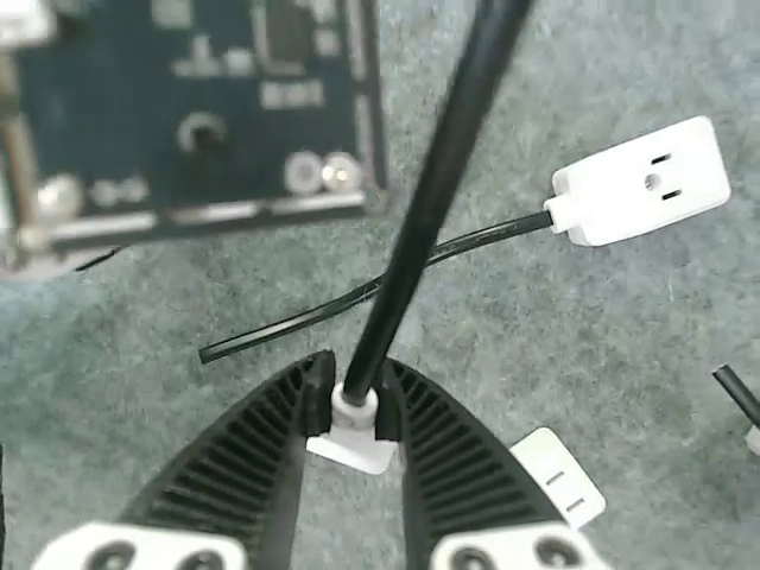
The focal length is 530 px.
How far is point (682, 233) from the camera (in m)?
0.195
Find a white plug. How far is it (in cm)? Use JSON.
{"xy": [354, 449], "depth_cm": 12.5}
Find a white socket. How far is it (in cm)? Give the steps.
Pixel: (641, 182)
Edge pixels: (551, 219), (721, 156)
Span in pixels = √((721 - 551)² + (219 - 156)²) = 181 px
True span ≈ 5.7 cm
Depth = focal length · true span / span in pixels = 530 · 5.7 / 181 = 16.7 cm
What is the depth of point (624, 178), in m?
0.173
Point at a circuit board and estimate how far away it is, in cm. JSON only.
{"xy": [202, 107], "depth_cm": 5.4}
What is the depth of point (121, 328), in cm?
19.3
